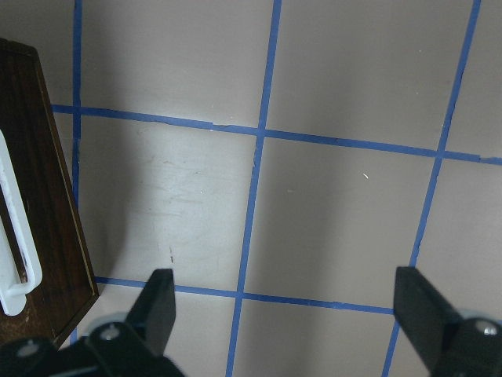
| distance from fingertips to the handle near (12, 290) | 304 mm |
